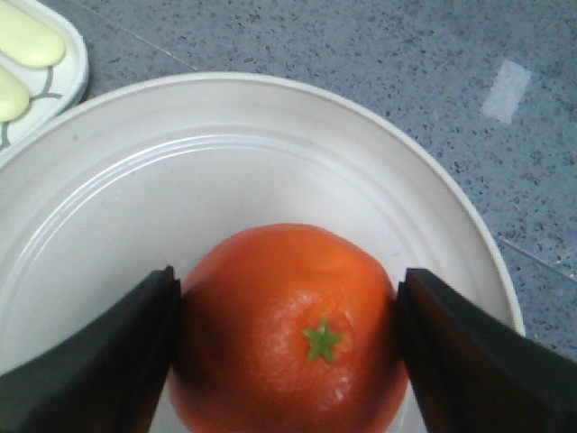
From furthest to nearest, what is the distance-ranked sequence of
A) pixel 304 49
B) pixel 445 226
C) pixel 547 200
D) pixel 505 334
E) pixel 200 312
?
1. pixel 304 49
2. pixel 547 200
3. pixel 445 226
4. pixel 200 312
5. pixel 505 334

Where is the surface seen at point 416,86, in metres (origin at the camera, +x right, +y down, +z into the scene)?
(0.062, -0.054, 0.216)

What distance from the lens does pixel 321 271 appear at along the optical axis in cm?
10.8

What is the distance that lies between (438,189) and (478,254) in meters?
0.03

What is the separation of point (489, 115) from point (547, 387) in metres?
0.17

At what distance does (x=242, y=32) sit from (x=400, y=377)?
17.4 cm

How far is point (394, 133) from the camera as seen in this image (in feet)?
0.56

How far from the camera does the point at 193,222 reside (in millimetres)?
176

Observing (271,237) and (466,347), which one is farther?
(271,237)

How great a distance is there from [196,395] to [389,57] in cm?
18.0

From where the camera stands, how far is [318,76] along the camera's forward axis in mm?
214

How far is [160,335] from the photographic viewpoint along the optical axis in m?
0.10

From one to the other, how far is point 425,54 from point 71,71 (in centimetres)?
16.6

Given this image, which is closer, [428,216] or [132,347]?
[132,347]

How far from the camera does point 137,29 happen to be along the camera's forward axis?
21.5cm

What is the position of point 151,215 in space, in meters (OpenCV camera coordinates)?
(-0.055, 0.007, 0.175)

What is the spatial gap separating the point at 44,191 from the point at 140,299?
0.308ft

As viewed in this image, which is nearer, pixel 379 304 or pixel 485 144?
pixel 379 304

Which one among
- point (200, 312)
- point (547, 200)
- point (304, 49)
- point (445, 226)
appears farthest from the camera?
point (304, 49)

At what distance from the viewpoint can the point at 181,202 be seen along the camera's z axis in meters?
0.18

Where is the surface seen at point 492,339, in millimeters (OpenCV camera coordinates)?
(36, 25, 79)

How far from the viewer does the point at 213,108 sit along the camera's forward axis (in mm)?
180

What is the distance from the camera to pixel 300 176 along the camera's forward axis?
18.5 cm
